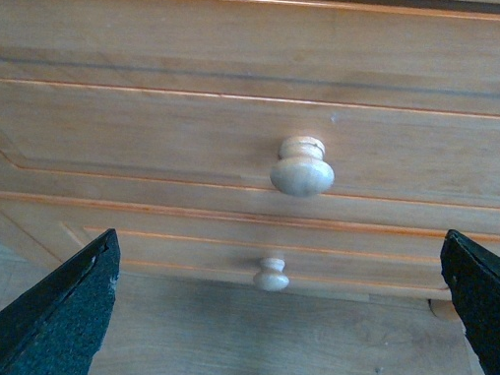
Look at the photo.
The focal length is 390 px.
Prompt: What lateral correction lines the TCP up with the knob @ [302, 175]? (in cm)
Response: 1.6 centimeters to the right

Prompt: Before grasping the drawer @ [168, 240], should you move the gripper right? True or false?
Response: false

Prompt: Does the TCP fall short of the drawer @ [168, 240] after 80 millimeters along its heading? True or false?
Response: true

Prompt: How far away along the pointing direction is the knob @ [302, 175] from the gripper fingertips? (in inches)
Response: 2.1 inches

